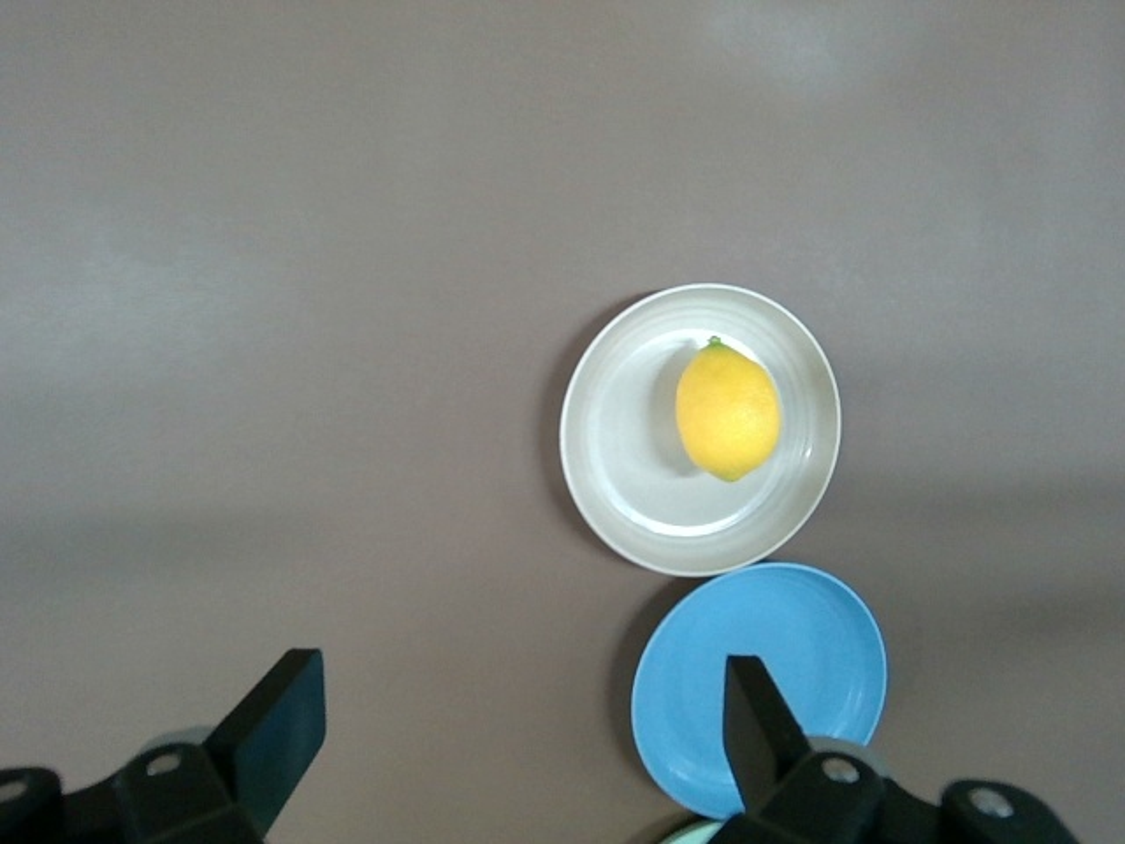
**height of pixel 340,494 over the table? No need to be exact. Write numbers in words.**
zero millimetres

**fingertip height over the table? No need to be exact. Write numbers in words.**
three hundred two millimetres

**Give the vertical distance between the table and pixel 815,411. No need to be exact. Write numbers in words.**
sixteen millimetres

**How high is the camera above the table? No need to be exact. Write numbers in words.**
four hundred fifty-six millimetres

